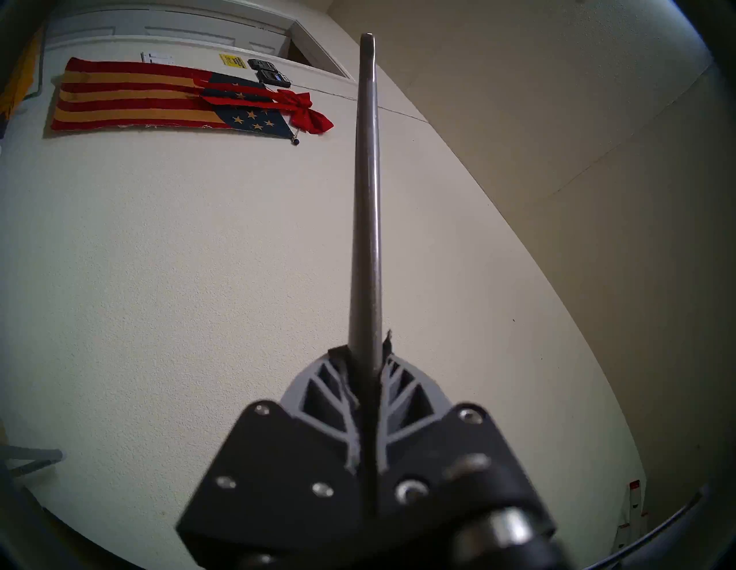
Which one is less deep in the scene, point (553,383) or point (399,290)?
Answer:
point (399,290)
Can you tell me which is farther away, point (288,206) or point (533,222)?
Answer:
point (533,222)
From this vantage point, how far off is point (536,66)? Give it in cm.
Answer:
141.4cm
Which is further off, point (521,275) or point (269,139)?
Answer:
point (521,275)
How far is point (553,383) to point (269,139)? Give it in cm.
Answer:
147.6cm
